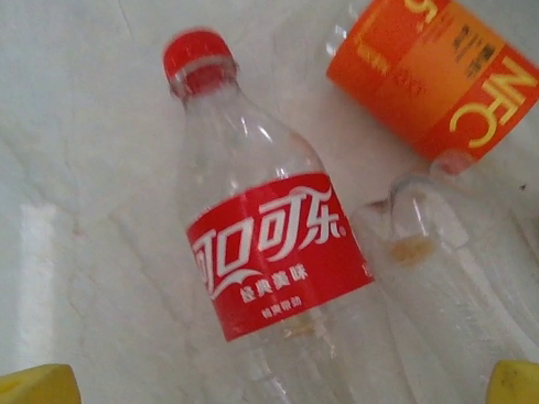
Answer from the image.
Before the grasp: does the orange-label bottle fit within a 4.6cm grip aperture? Return JSON.
=> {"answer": false}
Along the viewing direction, how far away is the orange-label bottle, in centimeters? Return JSON.
=> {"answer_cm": 17.0}
